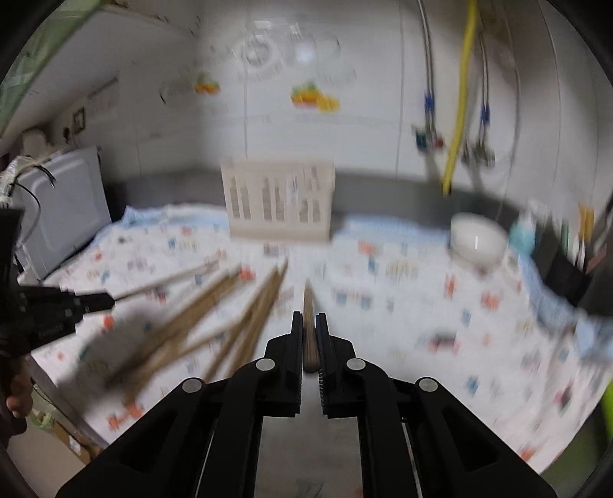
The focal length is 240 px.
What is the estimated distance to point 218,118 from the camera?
436mm

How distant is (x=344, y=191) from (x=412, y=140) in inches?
7.69

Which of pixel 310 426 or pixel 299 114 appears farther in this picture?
pixel 299 114

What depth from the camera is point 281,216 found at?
398 millimetres

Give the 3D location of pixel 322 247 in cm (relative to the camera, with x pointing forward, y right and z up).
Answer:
(40.9, 2.8, 2.3)

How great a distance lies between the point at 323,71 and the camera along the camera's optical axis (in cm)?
36.8

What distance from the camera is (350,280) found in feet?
1.085

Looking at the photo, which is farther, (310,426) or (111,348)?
(111,348)

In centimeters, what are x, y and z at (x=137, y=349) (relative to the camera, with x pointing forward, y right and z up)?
(20.8, -19.5, -10.2)

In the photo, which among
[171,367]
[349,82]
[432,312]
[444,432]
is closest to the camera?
[444,432]

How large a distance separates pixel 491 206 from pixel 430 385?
1.959ft

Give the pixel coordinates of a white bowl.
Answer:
[477,239]

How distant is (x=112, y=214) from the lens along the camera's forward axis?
1.813ft

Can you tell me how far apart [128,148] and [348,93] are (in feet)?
1.962

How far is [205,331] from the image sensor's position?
9.62 inches

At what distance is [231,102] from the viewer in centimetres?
41.4

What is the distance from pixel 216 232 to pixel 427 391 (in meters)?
0.466

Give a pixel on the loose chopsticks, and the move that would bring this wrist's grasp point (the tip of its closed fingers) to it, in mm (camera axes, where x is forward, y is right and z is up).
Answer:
(230, 322), offset (129, -89, -35)

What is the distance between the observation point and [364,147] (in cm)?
44.9
